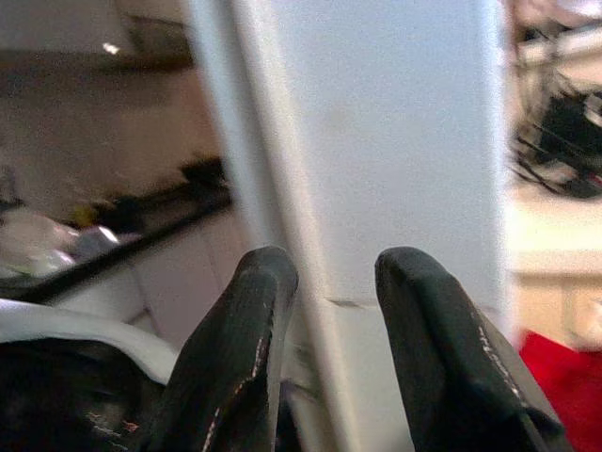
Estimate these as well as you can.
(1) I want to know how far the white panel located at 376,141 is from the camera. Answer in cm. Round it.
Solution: 25
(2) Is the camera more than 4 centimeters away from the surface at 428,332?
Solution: Yes
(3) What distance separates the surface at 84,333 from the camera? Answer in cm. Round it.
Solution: 29
